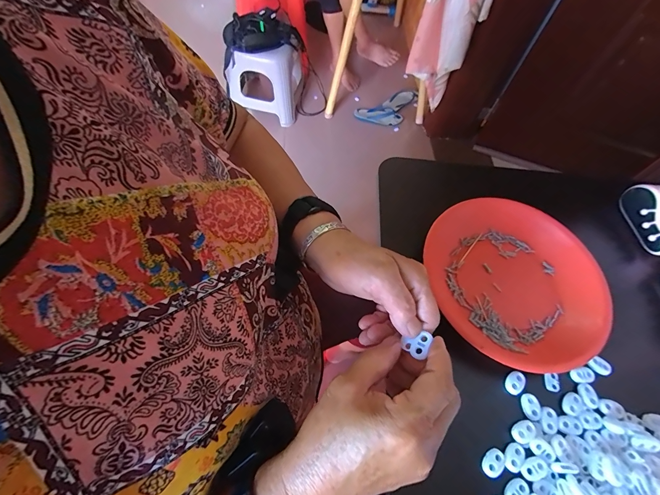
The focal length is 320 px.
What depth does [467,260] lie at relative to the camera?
0.372 m

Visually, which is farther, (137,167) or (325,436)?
(325,436)

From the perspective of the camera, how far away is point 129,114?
0.591ft

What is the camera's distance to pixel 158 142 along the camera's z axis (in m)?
0.194

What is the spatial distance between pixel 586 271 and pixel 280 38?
134.7 centimetres

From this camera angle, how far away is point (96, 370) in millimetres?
150

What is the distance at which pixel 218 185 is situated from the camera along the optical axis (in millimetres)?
226

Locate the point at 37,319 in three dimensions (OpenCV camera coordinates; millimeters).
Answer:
(-125, 31, 135)

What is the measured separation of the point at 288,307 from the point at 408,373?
133 millimetres

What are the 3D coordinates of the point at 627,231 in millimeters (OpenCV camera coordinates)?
(393, -21, 421)

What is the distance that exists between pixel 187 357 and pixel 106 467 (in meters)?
0.058

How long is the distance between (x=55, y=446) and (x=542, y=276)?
44.1 cm

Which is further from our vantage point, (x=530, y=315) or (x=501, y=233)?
(x=501, y=233)

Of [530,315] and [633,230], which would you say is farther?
[633,230]

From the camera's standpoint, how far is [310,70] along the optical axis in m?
1.564

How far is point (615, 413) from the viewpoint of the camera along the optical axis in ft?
0.987

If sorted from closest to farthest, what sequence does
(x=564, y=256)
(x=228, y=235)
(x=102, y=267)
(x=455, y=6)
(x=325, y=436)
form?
(x=102, y=267)
(x=325, y=436)
(x=228, y=235)
(x=564, y=256)
(x=455, y=6)

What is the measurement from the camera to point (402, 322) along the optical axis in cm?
24.4

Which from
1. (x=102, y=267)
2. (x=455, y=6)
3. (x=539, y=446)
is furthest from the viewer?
(x=455, y=6)

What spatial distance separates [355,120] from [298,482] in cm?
164.9

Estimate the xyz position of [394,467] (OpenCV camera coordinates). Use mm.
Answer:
(39, 132, 191)

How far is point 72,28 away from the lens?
0.175 metres

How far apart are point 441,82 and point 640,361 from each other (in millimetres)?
1233
